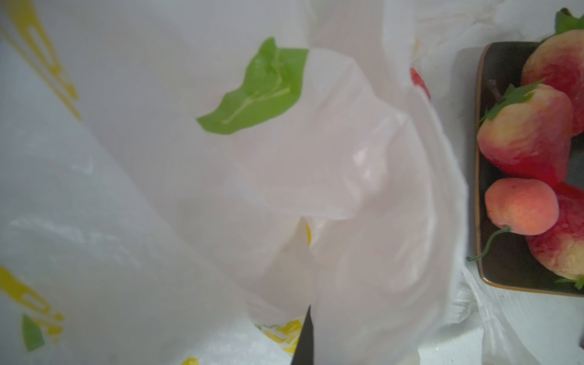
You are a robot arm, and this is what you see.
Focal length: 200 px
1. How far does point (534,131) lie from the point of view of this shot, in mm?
The depth is 146 millimeters.
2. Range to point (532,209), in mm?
It's roughly 146 millimeters from the lens.
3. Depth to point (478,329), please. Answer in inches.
Roughly 7.2 inches.
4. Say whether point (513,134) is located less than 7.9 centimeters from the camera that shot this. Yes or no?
No
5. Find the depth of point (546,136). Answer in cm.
Point (546,136) sits about 14.5 centimeters away.
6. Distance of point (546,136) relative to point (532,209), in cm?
I get 5.0 centimeters.
